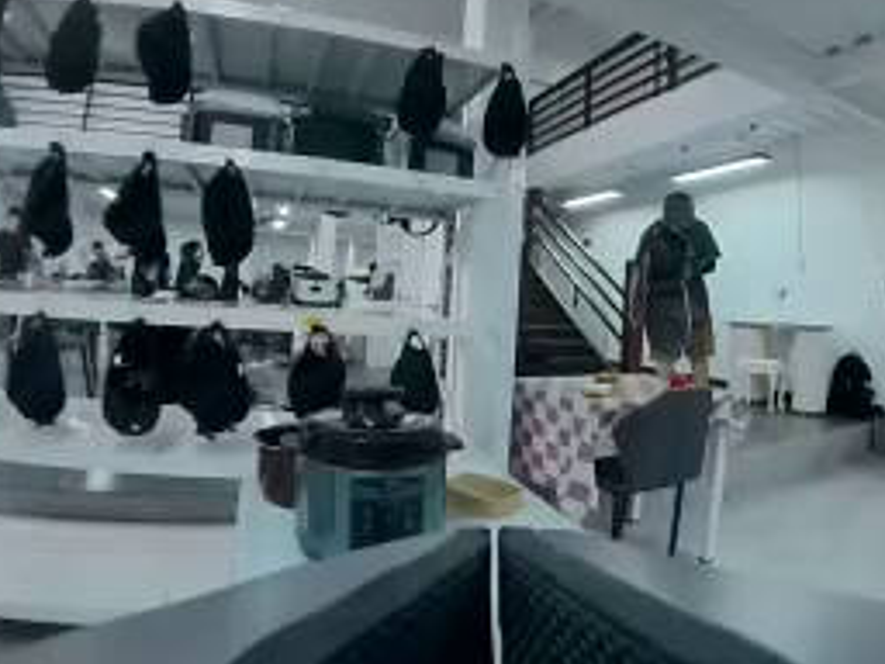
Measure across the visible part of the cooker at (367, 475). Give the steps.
Physical size ≈ 25.1 cm
Endpoints: (293, 493), (448, 457)
Size in pixels = √((448 - 293)² + (493 - 457)²) = 159 px
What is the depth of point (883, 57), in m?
2.667
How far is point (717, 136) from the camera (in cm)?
447.2
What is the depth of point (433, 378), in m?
1.429
